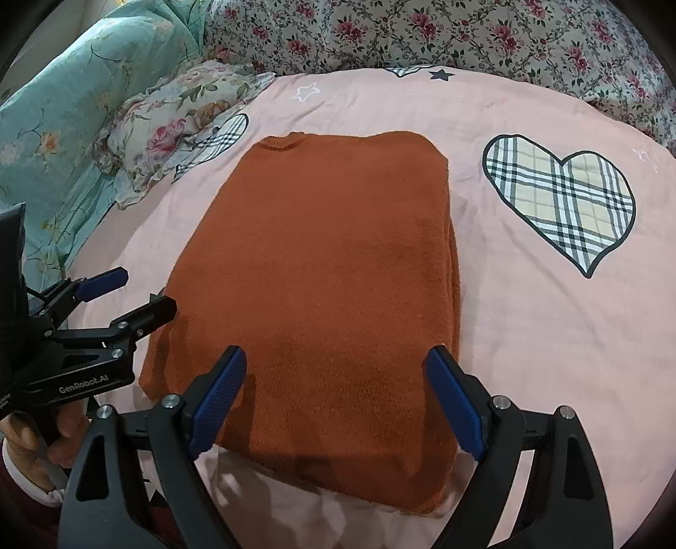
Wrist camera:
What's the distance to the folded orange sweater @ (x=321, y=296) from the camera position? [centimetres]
14.8
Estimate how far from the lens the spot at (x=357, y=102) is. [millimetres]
313
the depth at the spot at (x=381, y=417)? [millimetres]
111
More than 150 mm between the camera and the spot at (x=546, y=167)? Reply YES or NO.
YES
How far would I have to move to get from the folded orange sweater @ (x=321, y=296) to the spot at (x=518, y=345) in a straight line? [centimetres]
12.7
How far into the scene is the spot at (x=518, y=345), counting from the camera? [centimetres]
13.2
